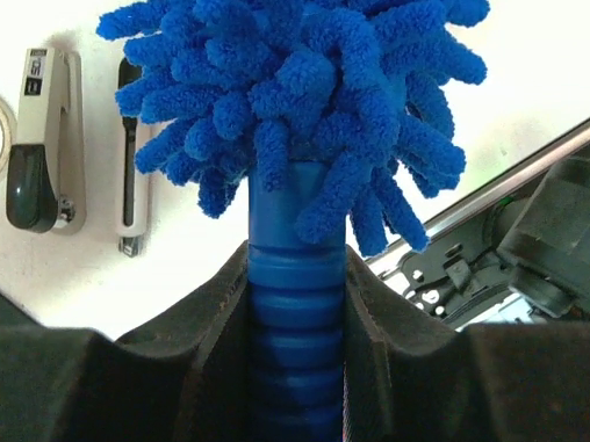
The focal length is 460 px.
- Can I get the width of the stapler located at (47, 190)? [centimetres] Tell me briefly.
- Somewhere near 5.2 centimeters.
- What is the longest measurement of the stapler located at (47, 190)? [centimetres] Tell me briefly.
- It comes to about 14.5 centimeters.
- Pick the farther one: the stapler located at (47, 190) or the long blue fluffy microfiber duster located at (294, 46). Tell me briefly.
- Farther: the stapler
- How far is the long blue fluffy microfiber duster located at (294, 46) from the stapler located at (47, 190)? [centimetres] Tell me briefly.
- Around 31.3 centimeters, point to point.
